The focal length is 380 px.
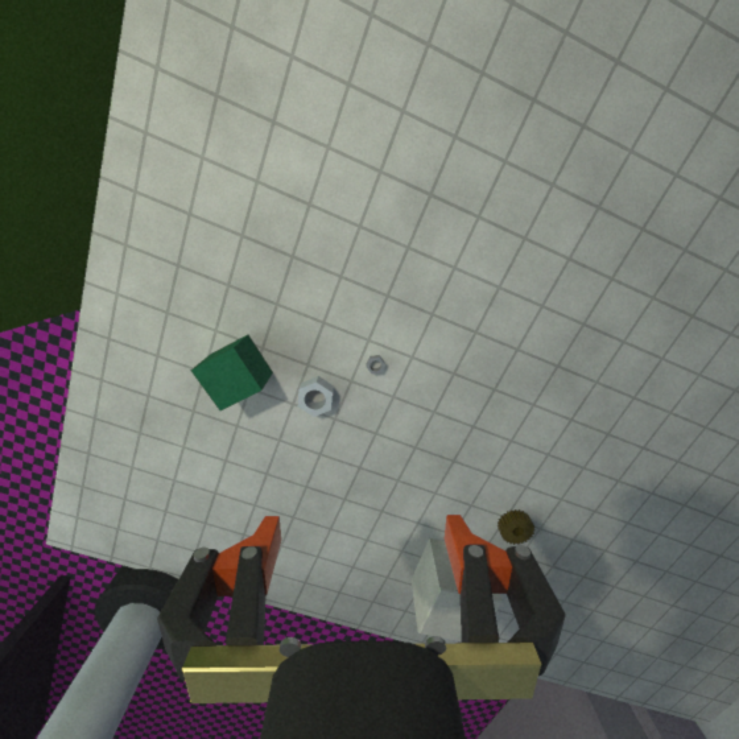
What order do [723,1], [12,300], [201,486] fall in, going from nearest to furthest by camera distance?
[723,1]
[201,486]
[12,300]

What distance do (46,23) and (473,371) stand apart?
0.738 meters

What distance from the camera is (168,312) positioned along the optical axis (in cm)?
28.1

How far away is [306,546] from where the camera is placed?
0.362m

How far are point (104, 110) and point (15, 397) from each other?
2.429 feet

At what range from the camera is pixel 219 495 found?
1.114 feet

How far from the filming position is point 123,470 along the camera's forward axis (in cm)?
32.9

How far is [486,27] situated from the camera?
8.79 inches

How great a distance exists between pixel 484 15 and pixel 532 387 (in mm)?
245

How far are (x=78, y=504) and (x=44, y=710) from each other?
177.8cm

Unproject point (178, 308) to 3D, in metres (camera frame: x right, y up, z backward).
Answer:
(-0.140, 0.045, -0.280)

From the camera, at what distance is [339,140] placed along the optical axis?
243mm

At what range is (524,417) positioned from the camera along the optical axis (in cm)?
31.5

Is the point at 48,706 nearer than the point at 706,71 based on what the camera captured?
No

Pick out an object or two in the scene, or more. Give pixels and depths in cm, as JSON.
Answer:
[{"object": "gear", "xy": [516, 527], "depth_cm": 34.1}, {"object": "cube", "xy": [232, 372], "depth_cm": 26.1}, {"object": "nut", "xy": [314, 405], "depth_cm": 30.1}]

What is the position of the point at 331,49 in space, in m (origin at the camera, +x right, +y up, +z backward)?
(-0.022, 0.191, -0.226)

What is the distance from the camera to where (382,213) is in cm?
25.8

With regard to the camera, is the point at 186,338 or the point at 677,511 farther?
the point at 677,511
